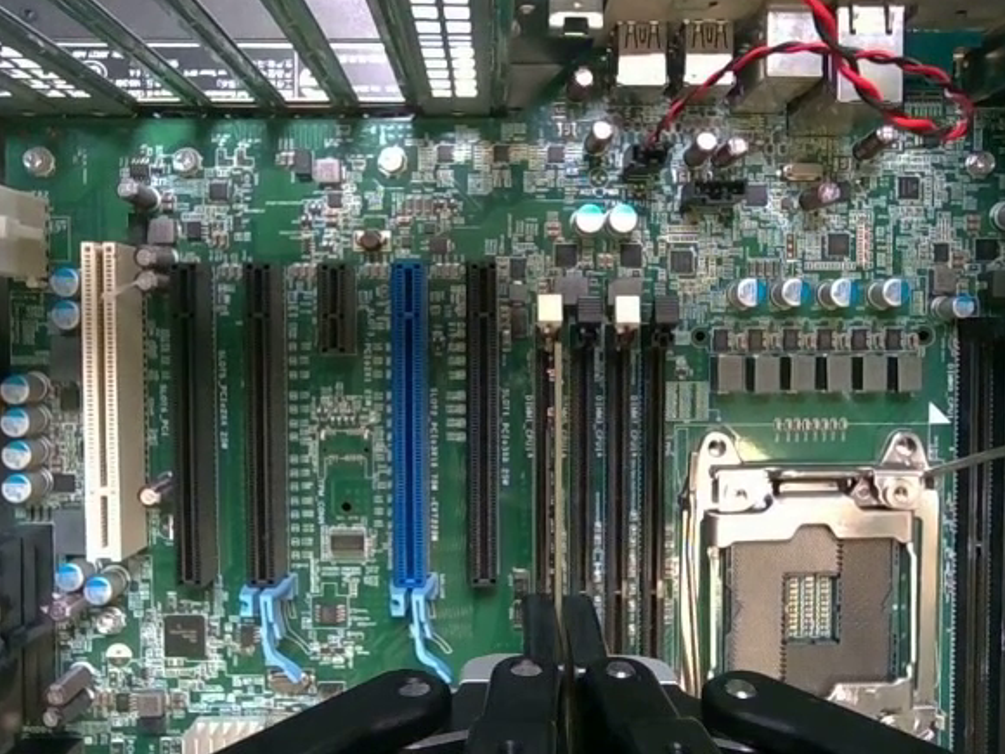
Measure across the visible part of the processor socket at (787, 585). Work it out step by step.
Real size ≈ 7.6 cm
Edges: (683, 585), (938, 585)
Size in the image = 938 − 683 = 255 px
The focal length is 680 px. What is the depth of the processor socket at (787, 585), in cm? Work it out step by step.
Depth = focal length × real size / size in the image = 680 × 7.6 / 255 = 20.3 cm
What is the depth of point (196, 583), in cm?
19.1
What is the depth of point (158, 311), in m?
0.194
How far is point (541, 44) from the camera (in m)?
0.186
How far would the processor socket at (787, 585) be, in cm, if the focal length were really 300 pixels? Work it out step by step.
Depth = focal length × real size / size in the image = 300 × 7.6 / 255 = 8.9 cm
